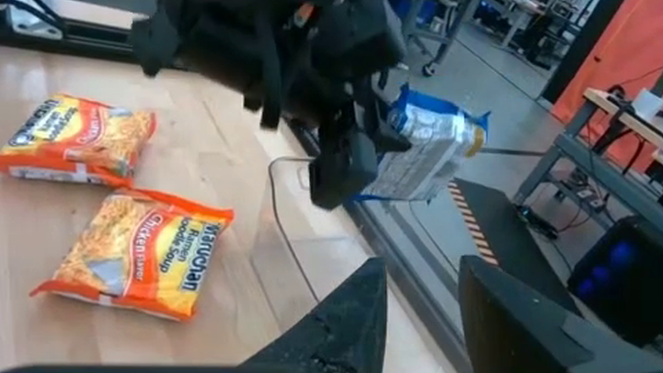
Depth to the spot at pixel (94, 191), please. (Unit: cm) Approximately 45.5 centimeters
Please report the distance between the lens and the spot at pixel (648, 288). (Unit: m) Approximately 1.901 meters
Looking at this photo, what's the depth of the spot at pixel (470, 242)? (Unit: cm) Approximately 215.4 centimeters
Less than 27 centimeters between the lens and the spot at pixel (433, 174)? No
